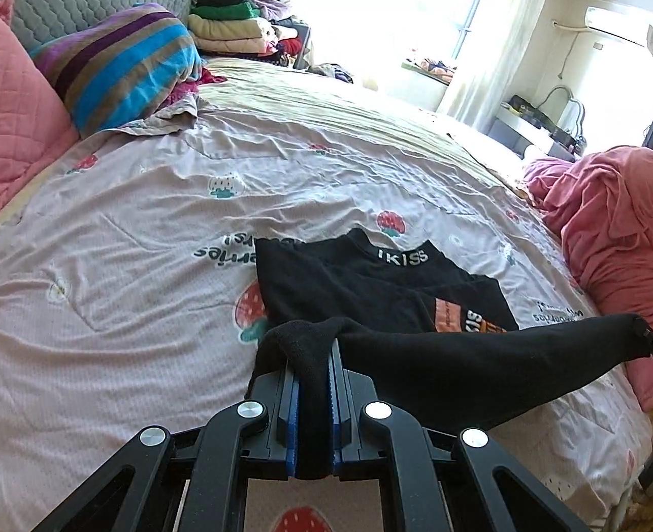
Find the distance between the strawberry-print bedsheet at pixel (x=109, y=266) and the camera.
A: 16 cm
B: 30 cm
B

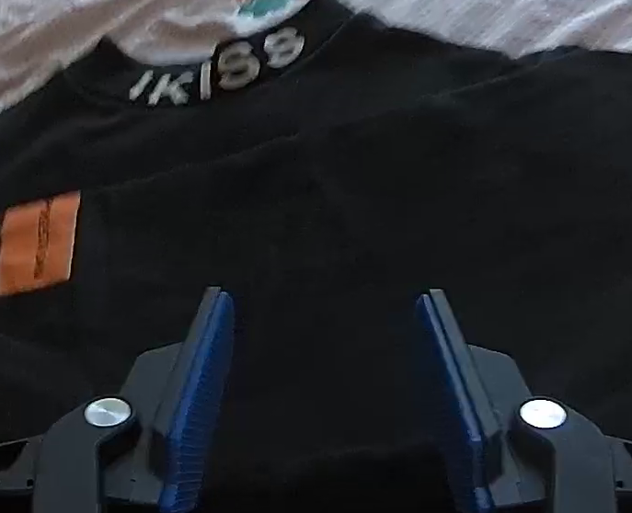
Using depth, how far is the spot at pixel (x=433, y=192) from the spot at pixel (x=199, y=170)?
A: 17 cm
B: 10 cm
B

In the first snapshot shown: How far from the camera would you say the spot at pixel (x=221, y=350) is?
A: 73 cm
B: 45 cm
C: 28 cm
C

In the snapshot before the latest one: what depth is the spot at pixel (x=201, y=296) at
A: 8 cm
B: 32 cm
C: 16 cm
B

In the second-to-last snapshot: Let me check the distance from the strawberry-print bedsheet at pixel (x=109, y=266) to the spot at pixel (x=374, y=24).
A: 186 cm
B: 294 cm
B

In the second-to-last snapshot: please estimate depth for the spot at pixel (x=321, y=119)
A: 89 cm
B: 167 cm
A

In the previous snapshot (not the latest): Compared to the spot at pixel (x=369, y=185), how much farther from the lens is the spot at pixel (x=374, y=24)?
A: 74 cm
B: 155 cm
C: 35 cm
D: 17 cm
B

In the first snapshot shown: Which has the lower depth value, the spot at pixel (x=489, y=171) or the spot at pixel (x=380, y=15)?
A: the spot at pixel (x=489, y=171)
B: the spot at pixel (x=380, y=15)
A

